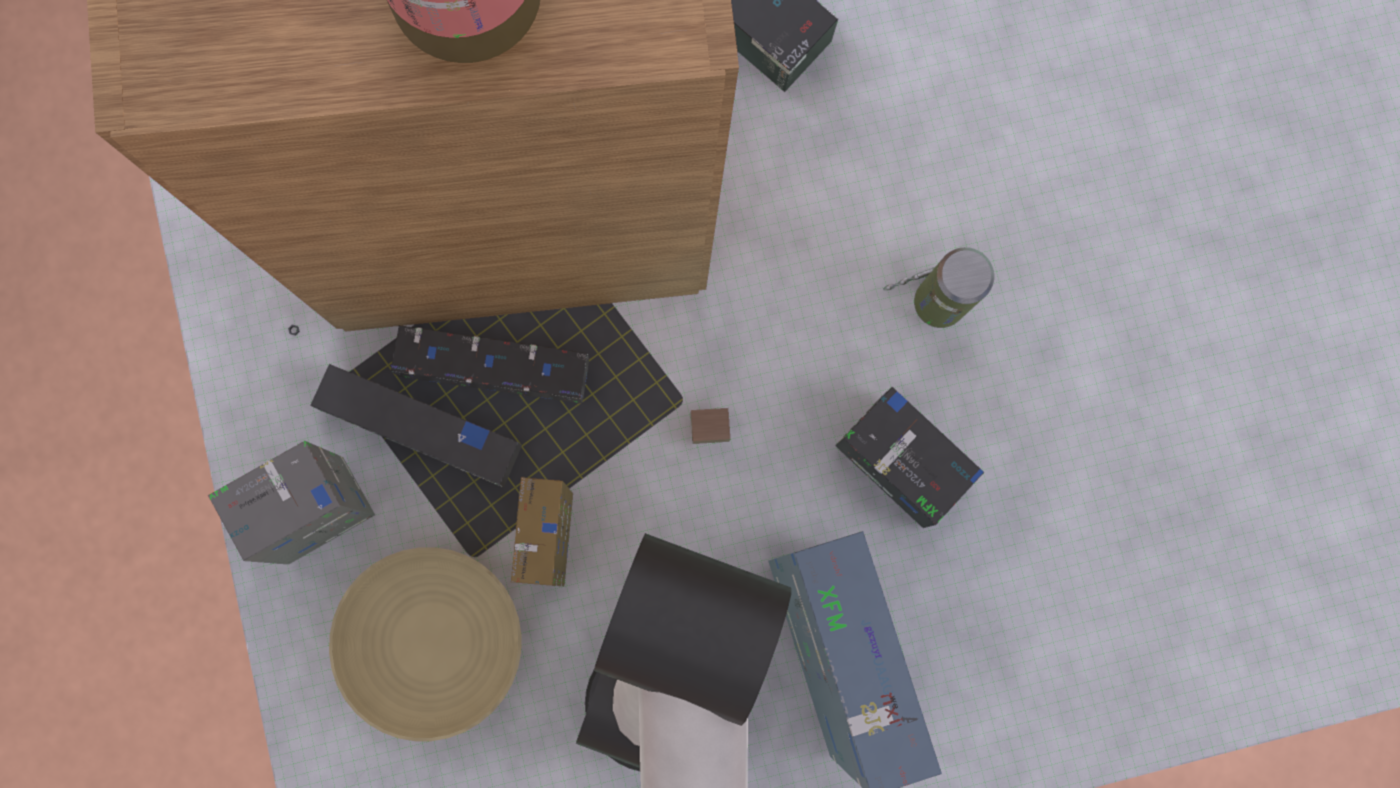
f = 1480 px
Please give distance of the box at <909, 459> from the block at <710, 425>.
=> 0.2 m
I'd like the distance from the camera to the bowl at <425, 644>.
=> 1.4 m
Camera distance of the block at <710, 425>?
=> 1.4 m
